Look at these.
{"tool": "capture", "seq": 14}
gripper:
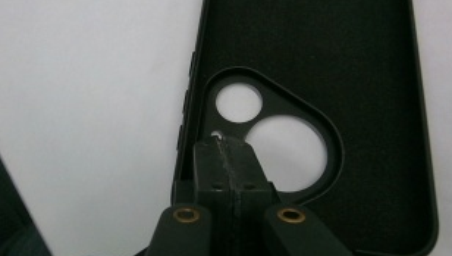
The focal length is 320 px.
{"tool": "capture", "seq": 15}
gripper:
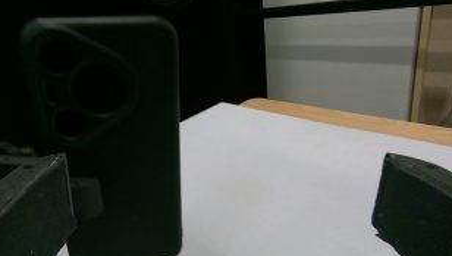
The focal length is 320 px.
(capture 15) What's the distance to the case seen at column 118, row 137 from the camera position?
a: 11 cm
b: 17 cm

b

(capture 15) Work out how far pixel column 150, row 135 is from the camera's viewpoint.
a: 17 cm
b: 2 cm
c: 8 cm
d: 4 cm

a

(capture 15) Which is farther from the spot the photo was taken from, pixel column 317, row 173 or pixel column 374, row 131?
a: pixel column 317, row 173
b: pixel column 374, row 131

b

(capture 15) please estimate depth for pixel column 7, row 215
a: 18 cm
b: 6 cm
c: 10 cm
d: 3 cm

b

